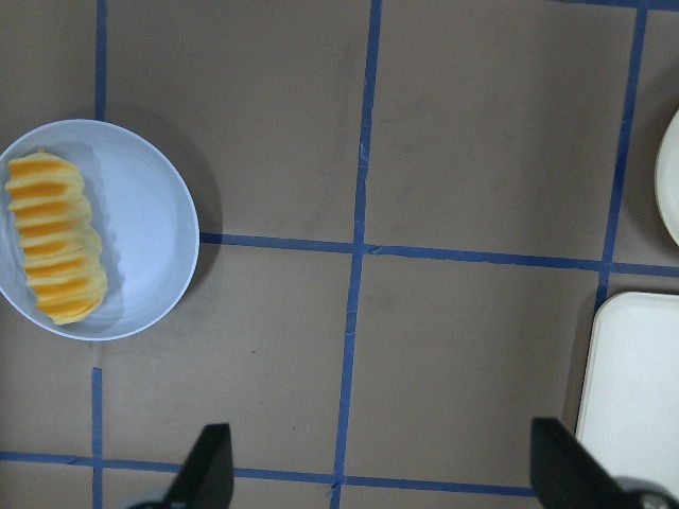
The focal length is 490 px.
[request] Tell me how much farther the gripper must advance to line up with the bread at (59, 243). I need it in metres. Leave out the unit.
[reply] 0.272
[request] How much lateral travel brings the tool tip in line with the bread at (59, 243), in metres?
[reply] 0.257 left
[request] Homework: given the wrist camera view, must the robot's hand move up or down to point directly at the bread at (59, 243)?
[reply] up
